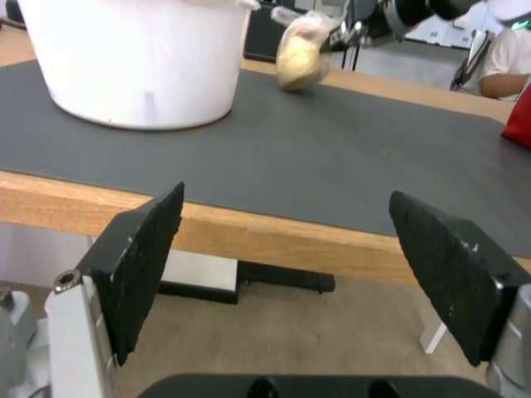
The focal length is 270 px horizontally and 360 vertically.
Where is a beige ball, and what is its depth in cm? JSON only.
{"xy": [299, 57], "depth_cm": 41.6}
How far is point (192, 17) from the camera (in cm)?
23.7
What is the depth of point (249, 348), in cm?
98.3
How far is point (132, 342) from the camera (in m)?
0.086
